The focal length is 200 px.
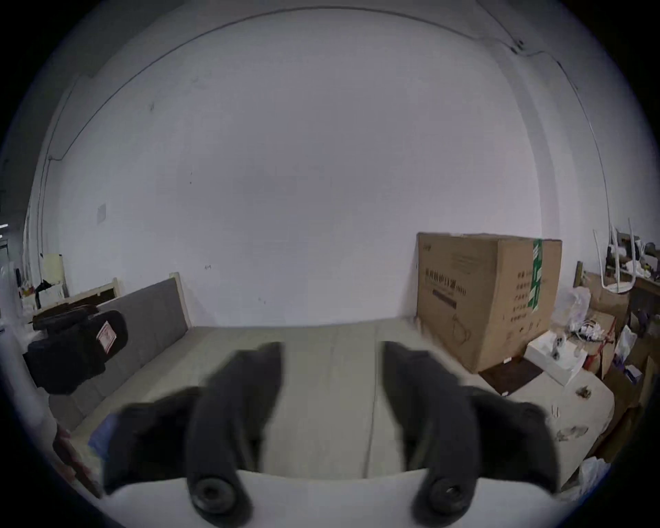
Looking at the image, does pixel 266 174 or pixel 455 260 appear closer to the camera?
pixel 455 260

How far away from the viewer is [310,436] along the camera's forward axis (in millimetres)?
398

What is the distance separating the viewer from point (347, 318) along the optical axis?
1125 mm

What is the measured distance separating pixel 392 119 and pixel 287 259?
104.7 cm

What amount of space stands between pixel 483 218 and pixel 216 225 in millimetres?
1717

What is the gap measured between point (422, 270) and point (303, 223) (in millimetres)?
717

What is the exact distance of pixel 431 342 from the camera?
2.620 ft

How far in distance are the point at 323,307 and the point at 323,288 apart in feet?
0.369

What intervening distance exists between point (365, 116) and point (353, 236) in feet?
2.401

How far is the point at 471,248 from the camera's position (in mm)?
588

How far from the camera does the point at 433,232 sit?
1.048 meters

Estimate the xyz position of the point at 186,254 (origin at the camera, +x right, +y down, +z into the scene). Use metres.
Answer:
(-0.917, -0.064, 1.036)

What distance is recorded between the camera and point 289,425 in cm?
43.7

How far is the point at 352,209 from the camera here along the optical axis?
102.1cm

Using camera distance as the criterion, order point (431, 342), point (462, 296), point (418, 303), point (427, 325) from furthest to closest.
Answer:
point (418, 303) → point (427, 325) → point (431, 342) → point (462, 296)

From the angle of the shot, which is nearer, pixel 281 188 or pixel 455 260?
pixel 455 260

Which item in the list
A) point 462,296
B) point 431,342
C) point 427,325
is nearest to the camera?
point 462,296

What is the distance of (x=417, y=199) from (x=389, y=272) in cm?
45.4

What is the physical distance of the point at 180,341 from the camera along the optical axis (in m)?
0.881

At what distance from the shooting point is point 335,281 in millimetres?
1087

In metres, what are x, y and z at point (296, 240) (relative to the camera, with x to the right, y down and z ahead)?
(-0.180, -0.129, 1.045)

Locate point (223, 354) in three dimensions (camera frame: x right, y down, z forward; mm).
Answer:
(-519, 443, 801)
